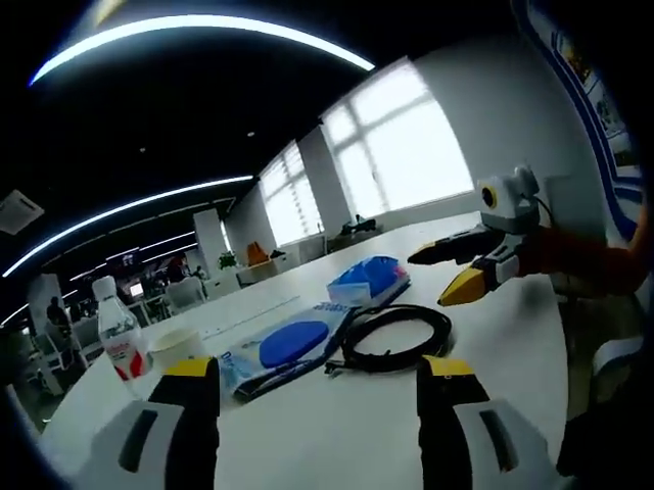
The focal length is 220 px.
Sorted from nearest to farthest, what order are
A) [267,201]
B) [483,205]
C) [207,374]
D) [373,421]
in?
[207,374], [373,421], [483,205], [267,201]

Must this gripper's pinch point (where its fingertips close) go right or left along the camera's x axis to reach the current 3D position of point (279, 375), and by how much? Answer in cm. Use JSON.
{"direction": "left", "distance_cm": 4.7}

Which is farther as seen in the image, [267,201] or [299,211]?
[267,201]

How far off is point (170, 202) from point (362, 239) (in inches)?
169.73

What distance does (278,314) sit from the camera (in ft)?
1.615

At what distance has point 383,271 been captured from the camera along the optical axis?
385 mm

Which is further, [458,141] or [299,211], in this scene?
[299,211]

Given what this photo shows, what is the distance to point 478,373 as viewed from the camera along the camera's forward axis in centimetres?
13.0

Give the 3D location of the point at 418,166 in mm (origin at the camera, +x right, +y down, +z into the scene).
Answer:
(1104, -1053, 2142)

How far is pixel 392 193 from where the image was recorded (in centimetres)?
252.2

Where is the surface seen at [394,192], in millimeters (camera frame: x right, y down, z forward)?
(904, -823, 2494)

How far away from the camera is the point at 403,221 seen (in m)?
2.486

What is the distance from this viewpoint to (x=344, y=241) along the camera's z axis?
9.294 ft

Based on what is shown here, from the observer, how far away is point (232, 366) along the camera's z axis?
0.241 metres

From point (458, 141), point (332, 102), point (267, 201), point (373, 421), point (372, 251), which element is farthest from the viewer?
point (267, 201)

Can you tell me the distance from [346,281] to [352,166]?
286.7cm

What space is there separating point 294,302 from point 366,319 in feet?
0.868

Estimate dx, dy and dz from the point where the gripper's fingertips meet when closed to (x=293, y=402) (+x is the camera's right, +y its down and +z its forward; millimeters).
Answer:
(-26, 93, 54)

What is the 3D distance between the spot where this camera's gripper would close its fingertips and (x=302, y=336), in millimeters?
183

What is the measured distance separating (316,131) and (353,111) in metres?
0.785

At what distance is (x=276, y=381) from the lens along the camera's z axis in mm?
215

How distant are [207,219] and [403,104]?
15.897 feet

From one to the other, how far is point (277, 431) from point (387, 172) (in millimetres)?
2783

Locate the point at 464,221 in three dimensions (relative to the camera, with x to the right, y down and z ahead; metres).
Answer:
(0.849, -0.224, 1.072)

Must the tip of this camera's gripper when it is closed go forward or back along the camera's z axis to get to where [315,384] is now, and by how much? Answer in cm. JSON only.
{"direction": "forward", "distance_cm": 7.7}

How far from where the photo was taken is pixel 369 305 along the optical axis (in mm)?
334

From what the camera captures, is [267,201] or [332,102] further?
[267,201]
